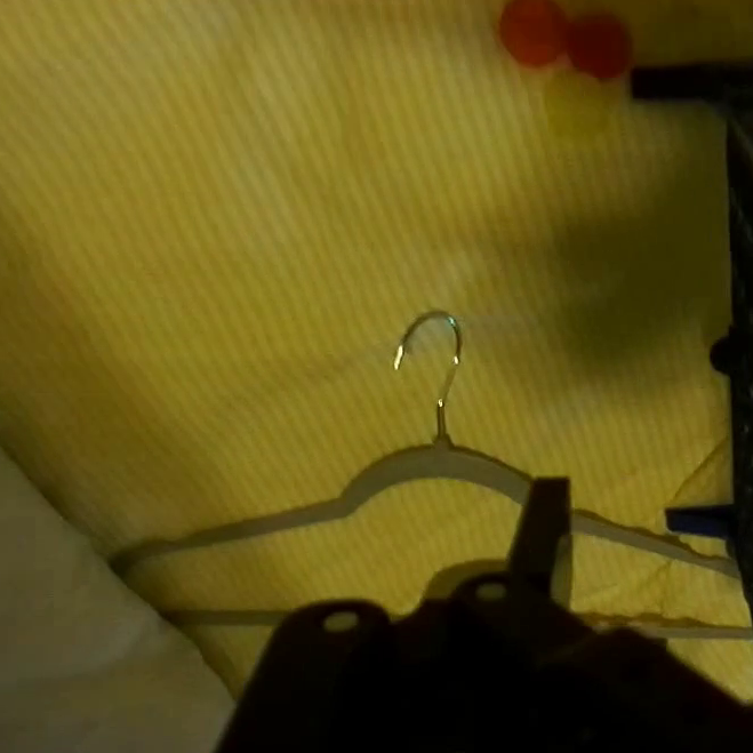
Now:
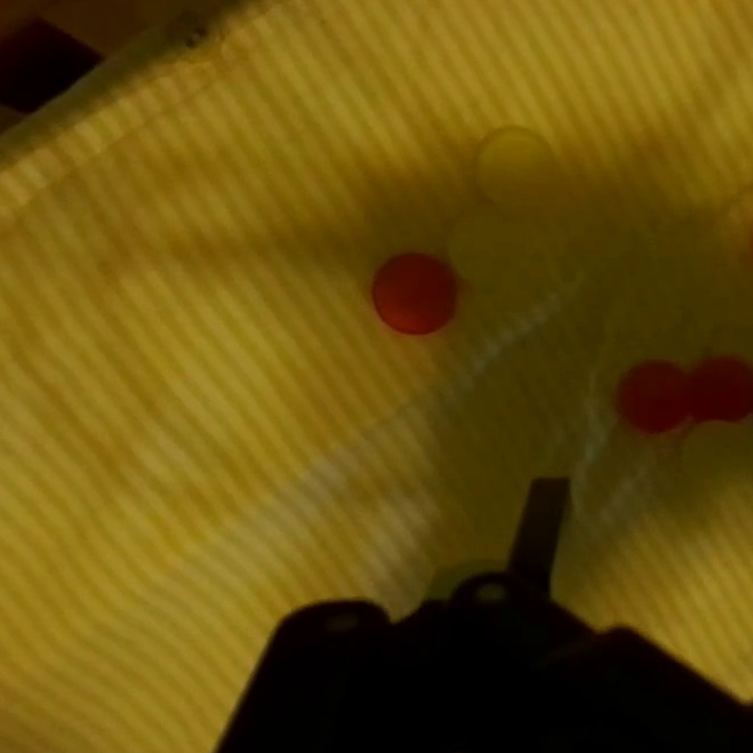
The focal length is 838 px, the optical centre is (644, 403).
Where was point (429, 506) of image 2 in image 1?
[309, 65]
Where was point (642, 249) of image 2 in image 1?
out of view
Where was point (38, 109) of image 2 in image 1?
out of view
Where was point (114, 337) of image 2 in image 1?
out of view
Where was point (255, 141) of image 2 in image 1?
out of view
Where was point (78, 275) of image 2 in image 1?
out of view
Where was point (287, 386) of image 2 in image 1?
out of view
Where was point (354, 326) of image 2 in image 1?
out of view
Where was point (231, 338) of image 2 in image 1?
out of view
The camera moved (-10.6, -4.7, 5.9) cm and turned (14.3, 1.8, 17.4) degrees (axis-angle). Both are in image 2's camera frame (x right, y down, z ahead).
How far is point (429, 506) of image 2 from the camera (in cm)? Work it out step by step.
Same point in image 1: (309, 65)
Lens distortion: small
With the camera's turn undone = (309, 65) rotated by (-14.3, -1.8, -17.4) degrees = (244, 397)
Parallax in x = 244 − 429 = -185 px
Pixels from centre = 244 − 644 = -400 px
Depth = (focal length × move right − pixels from centre × move ahead) / parallax = (838 × (-10.6) − (-400) × 5.9) / (-185) = (-8882.8 − (-2360)) / (-185) = -6522.8 / (-185) = 35.3 cm
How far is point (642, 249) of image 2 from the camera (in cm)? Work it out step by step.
Same point in image 1: out of view, so can't triangulate
Estimated depth ≈ 35.1 cm
